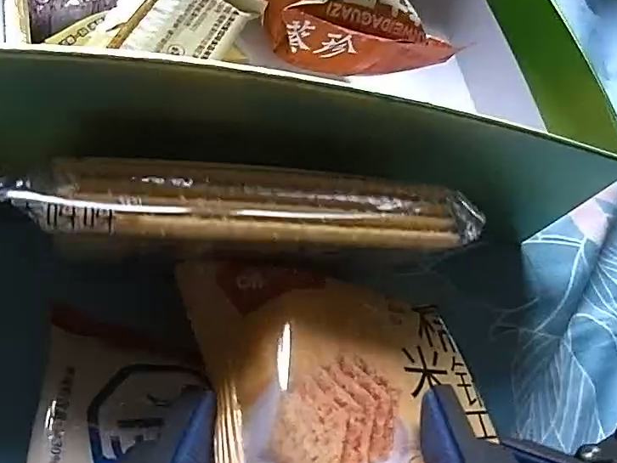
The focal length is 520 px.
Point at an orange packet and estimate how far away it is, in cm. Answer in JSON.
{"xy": [343, 11], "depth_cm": 16.3}
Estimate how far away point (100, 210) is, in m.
0.096
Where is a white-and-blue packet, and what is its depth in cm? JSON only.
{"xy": [122, 419], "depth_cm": 11.3}
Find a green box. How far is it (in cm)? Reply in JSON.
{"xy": [156, 121], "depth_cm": 11.2}
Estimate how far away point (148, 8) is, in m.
0.162
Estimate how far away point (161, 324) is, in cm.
14.2
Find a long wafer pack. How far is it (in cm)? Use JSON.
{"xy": [241, 211], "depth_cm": 11.0}
